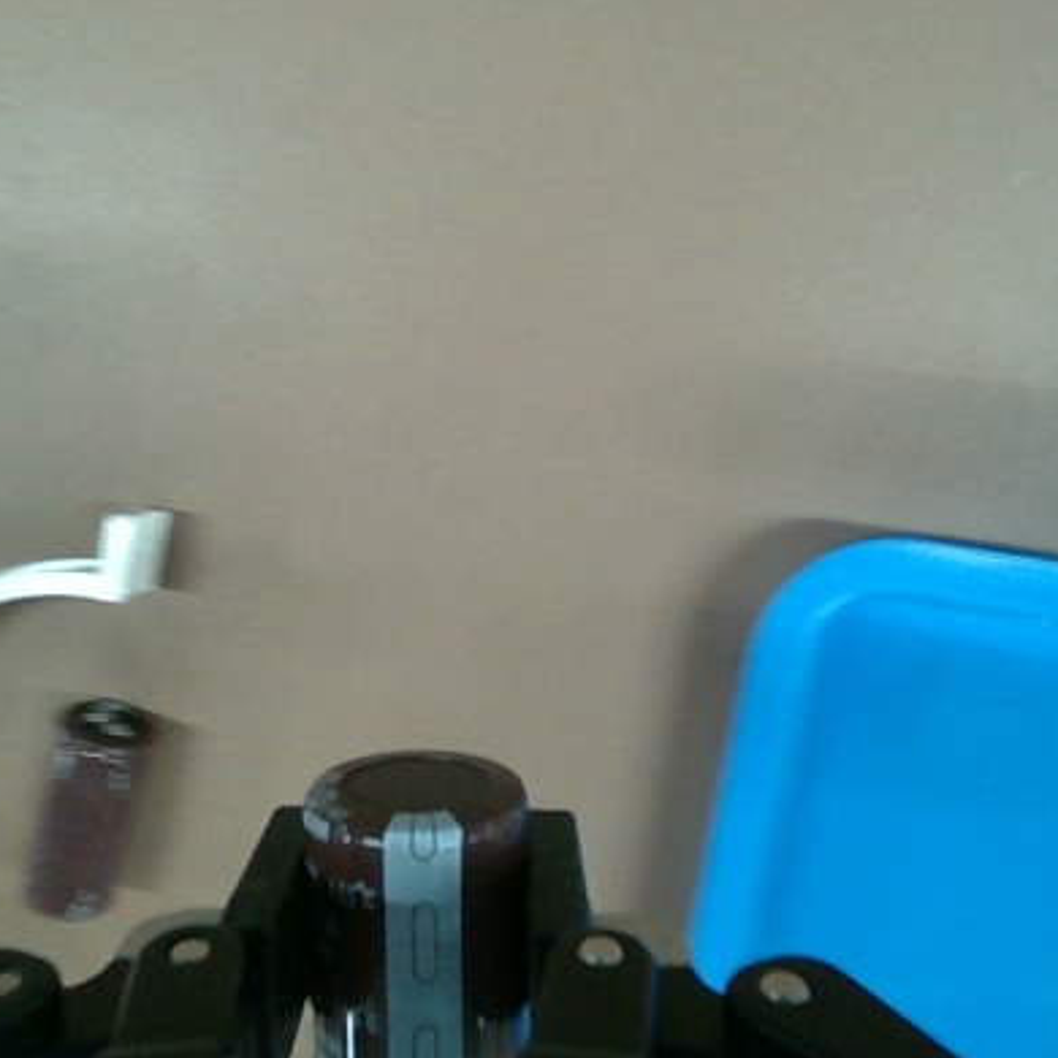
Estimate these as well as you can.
**Question:** Is the breadth of the smaller capacitor located at (90, 807) smaller than 12 mm? True or false?
**Answer:** False

**Question:** how long the smaller capacitor located at (90, 807) is? I need it in millimetres. Digits only.
**Answer:** 67

**Question:** How far is it from the smaller capacitor located at (90, 807) over to the dark brown capacitor located at (413, 891)? I need it in millimetres. Digits only.
**Answer:** 218

